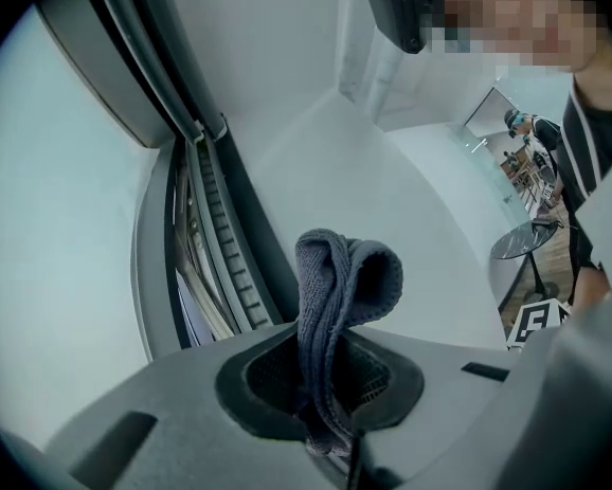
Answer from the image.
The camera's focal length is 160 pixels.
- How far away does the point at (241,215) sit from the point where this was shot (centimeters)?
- about 18.0 centimeters
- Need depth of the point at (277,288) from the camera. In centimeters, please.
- about 16.3 centimeters
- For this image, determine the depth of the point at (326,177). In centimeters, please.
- about 21.4 centimeters
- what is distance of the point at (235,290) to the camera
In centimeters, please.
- about 12.7 centimeters
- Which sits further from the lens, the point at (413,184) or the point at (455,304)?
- the point at (413,184)
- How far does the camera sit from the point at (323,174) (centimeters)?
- about 21.6 centimeters
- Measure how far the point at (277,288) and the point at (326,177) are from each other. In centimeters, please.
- about 16.1 centimeters
